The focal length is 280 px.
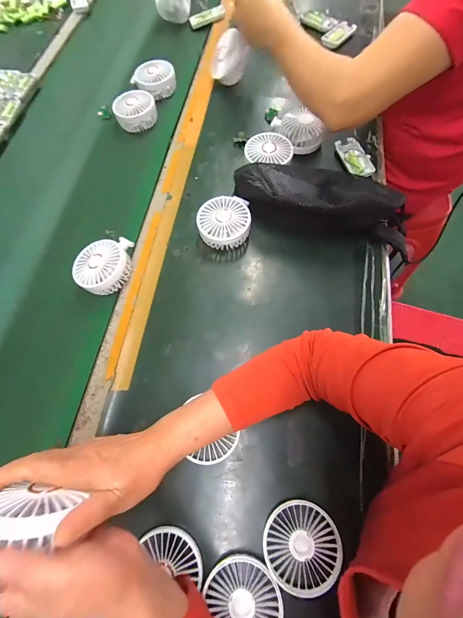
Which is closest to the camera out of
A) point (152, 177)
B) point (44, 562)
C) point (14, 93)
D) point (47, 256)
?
point (44, 562)

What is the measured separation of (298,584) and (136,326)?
0.387m

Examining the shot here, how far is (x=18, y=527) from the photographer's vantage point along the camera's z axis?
0.208 m

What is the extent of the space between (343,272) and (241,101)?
46.4cm

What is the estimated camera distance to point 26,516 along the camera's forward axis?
0.213 m

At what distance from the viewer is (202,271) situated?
1.556ft

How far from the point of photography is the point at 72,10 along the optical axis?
32.12 inches

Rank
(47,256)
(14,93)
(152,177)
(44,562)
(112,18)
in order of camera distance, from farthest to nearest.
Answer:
(112,18) > (14,93) > (152,177) > (47,256) > (44,562)

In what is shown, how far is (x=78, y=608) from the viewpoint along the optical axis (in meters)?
0.204

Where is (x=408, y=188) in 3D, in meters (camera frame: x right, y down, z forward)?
(0.409, -0.278, 0.641)

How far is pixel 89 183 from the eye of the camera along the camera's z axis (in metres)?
0.578

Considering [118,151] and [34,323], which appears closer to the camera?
[34,323]

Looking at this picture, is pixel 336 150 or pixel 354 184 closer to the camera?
pixel 354 184

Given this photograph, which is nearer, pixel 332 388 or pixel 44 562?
pixel 44 562

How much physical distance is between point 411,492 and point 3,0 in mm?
1484

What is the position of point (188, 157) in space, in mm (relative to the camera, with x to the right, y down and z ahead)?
(-89, -311, 570)

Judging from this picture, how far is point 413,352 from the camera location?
258 mm

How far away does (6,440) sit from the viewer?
40.8 centimetres

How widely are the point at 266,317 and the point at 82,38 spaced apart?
3.207ft

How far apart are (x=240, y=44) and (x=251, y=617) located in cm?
92.9

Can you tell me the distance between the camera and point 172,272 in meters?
0.476

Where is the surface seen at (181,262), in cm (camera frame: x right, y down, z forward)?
(-8.7, -8.1, 48.3)

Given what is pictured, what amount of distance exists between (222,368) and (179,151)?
45.7 centimetres
